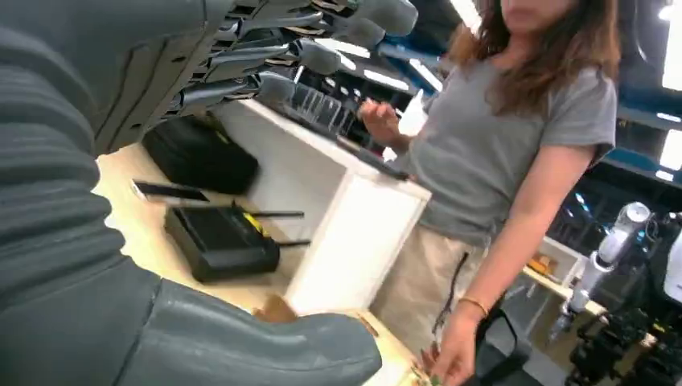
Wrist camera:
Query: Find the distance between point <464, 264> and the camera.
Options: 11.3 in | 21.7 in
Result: 21.7 in
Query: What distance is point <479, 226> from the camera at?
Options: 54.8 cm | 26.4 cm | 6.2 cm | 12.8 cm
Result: 54.8 cm
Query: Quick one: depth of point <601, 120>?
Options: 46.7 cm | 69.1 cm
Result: 46.7 cm
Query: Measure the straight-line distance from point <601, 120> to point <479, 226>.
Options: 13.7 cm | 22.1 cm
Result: 22.1 cm
